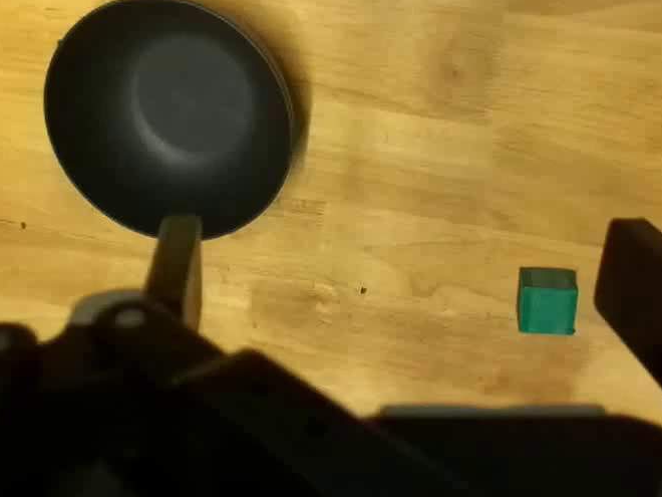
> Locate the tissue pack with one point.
can't see any tissue pack
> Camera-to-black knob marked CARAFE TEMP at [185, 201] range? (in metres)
black knob marked CARAFE TEMP not visible
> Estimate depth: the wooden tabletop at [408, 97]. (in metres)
0.510 m
